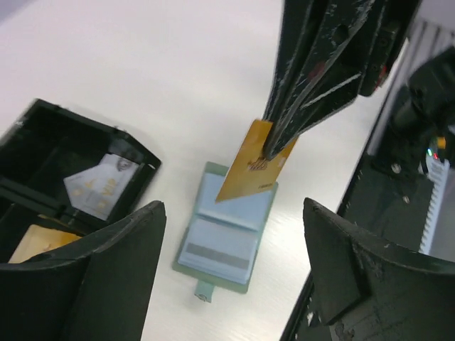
Measured along the approach axis, the fingertips are short of the gold card at column 249, row 168 by 3.4 centimeters.
To line the gripper up with the gold card at column 249, row 168, it needs to move 1.1 centimeters to the right.
